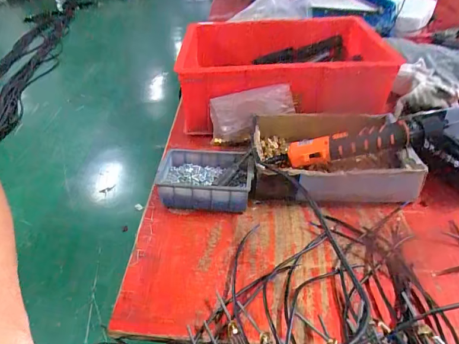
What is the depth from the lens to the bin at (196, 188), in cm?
55.4
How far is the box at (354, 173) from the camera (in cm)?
56.7
